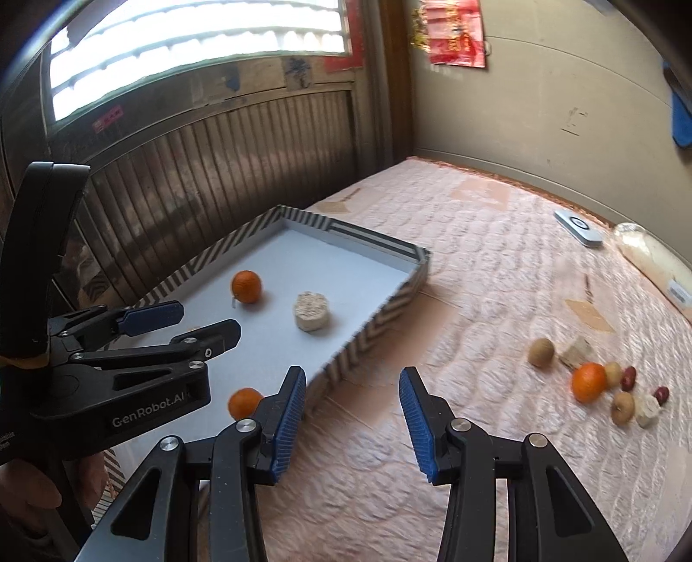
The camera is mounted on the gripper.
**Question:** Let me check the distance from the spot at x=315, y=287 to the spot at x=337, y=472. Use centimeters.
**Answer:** roughly 17.5 centimeters

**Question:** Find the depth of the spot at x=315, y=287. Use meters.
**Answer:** roughly 0.267 meters

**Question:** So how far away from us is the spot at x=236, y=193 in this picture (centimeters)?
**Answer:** roughly 41.2 centimeters

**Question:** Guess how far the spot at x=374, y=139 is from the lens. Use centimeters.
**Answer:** roughly 62.5 centimeters

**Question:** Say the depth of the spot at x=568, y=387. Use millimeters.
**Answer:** roughly 158 millimeters

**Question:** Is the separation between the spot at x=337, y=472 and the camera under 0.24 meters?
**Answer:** yes

